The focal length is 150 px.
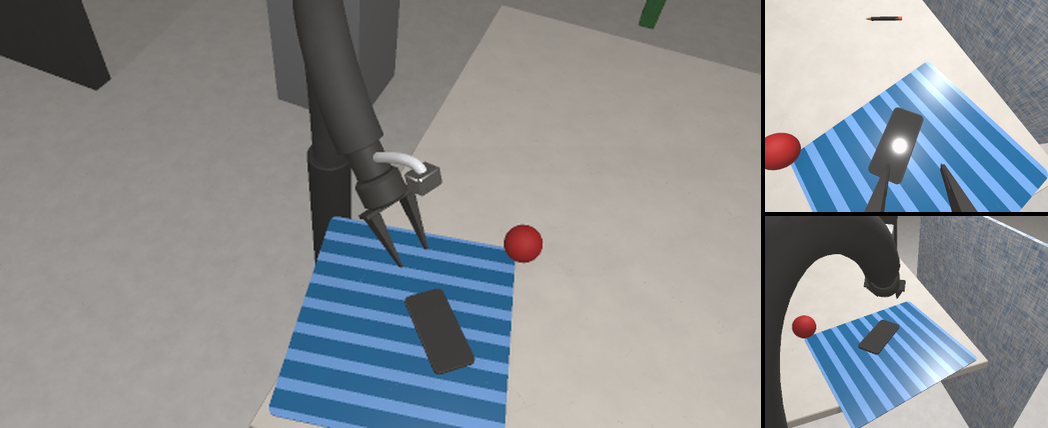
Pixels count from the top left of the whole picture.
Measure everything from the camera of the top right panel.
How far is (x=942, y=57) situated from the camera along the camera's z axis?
394mm

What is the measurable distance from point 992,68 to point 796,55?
28.71 inches

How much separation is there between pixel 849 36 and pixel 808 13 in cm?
17.5

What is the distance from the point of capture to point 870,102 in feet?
1.145

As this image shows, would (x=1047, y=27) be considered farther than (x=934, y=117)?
Yes

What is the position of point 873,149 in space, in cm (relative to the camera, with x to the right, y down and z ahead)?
(-6.7, 8.9, 30.9)

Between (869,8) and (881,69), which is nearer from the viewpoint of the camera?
(881,69)

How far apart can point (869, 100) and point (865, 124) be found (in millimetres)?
58

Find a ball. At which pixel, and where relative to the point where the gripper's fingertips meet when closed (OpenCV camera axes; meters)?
(781, 151), offset (-0.222, 0.024, 0.127)

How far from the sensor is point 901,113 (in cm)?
32.7

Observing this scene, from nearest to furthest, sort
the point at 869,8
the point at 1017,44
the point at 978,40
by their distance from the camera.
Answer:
1. the point at 869,8
2. the point at 1017,44
3. the point at 978,40

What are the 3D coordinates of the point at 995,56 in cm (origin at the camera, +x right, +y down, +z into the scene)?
(37.0, -20.8, 62.5)

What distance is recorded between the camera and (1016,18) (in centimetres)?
49.0

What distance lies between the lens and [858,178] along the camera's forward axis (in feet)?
0.950

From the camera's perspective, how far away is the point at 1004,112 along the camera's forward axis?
13.11 inches

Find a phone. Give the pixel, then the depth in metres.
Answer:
(896,144), 0.303 metres

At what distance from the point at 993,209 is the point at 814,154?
354 mm

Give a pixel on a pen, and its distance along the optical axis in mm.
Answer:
[884, 18], 443 mm

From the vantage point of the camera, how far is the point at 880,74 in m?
0.381

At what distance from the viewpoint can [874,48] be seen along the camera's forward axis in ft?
1.353
